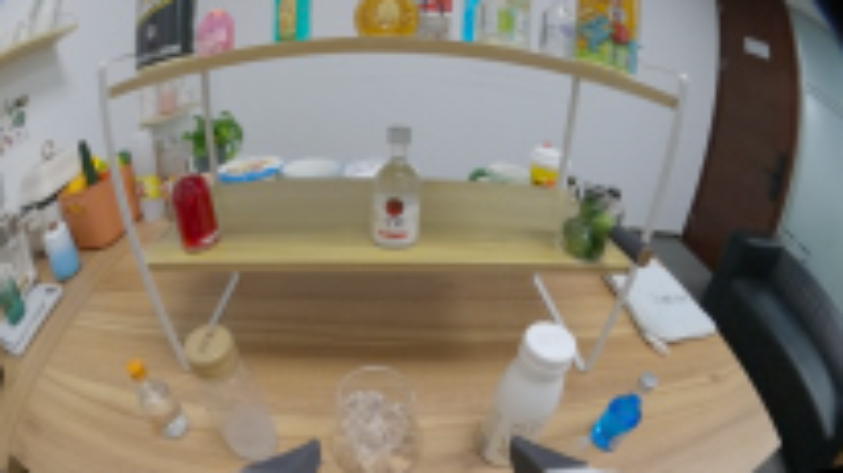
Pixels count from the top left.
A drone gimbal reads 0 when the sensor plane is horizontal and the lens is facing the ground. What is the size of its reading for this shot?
62°
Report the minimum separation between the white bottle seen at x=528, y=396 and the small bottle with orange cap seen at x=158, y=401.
28.7 cm
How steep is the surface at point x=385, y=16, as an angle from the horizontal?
79°
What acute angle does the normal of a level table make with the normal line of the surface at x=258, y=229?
2°
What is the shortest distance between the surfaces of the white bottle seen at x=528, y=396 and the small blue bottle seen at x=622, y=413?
9.0 cm
